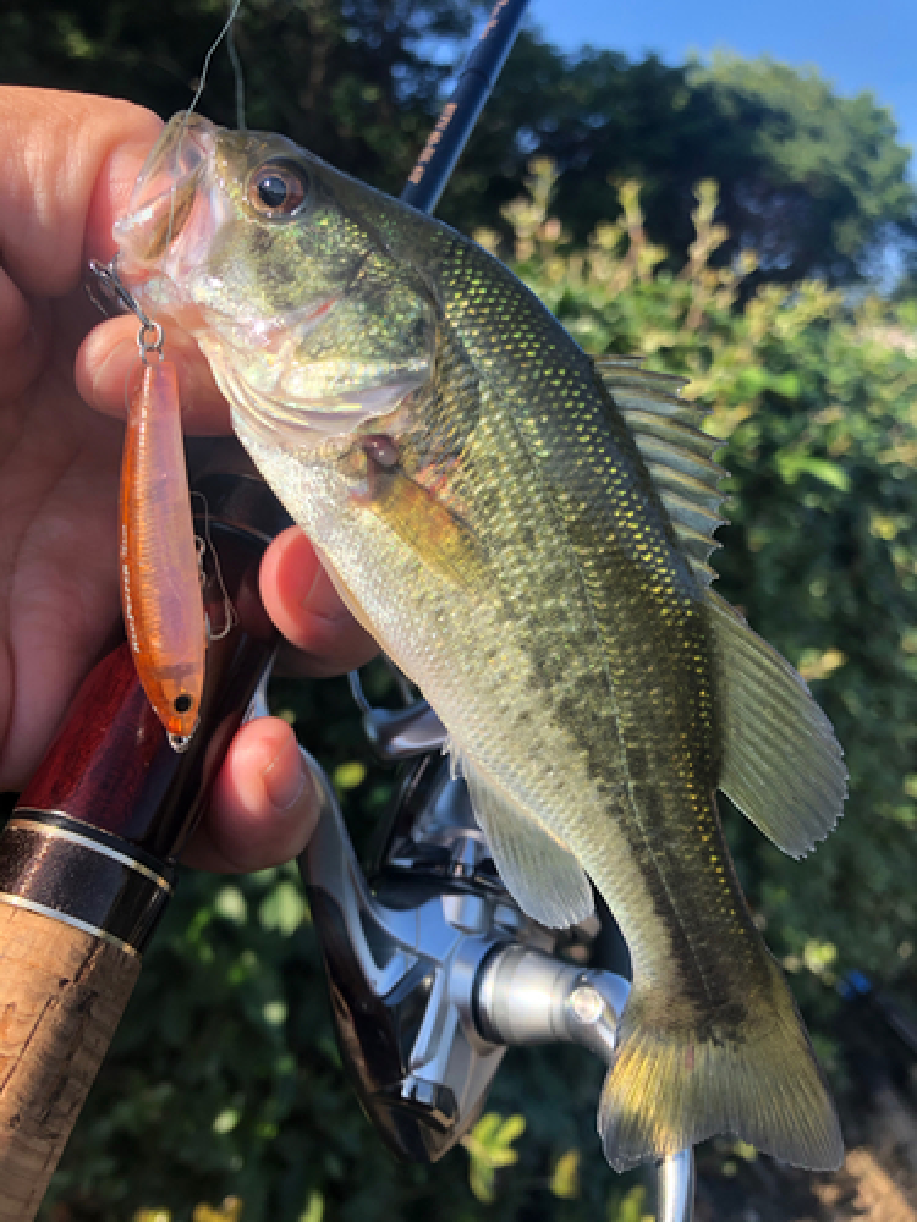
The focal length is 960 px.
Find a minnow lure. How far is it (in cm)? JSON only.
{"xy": [157, 538], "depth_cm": 12.3}
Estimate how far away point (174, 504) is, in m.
0.124
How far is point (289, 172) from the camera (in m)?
0.141
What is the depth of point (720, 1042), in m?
0.142
